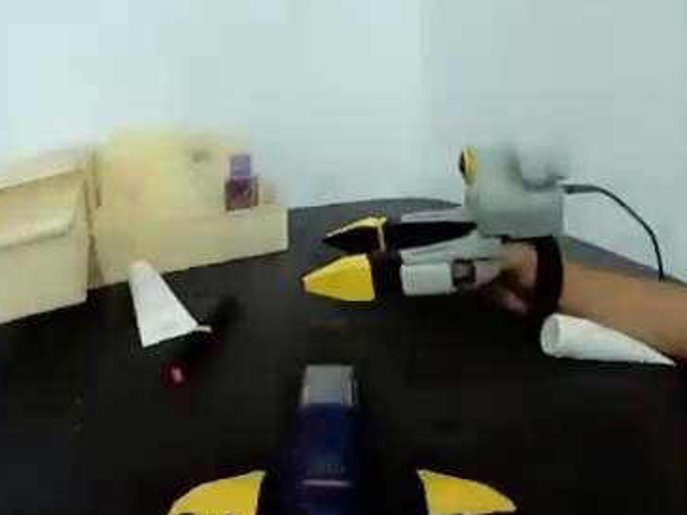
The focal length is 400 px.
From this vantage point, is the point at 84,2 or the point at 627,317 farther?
the point at 84,2

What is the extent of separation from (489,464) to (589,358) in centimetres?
13.0

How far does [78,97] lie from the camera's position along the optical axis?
1.448 feet

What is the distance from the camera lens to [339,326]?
0.942ft

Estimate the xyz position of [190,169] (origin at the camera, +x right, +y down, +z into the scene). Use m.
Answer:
(-0.196, -0.116, 0.482)

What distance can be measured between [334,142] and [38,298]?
0.562 metres

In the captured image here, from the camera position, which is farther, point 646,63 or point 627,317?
point 646,63

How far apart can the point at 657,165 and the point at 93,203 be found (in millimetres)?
663

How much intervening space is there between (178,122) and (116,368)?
1.389 ft

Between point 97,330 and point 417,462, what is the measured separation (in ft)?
0.849

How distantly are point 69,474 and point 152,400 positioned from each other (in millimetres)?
69

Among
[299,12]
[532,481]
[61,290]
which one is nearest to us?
[532,481]

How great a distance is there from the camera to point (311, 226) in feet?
1.865

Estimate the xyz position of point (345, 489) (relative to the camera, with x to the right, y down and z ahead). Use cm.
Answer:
(0.0, 7.4, 11.4)

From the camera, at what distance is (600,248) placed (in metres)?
0.495

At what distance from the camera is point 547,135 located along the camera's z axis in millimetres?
546

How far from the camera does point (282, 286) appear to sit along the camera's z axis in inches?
14.05

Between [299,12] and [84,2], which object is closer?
[84,2]

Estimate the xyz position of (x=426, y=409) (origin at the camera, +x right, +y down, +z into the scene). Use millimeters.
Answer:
(44, 79, 197)

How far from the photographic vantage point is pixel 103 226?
1.130 feet

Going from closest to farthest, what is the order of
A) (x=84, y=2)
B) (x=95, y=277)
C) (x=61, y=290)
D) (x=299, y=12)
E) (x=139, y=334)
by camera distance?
(x=61, y=290), (x=139, y=334), (x=95, y=277), (x=84, y=2), (x=299, y=12)

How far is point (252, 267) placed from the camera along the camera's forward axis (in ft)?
1.323

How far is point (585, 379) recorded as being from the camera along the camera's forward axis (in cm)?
21.3
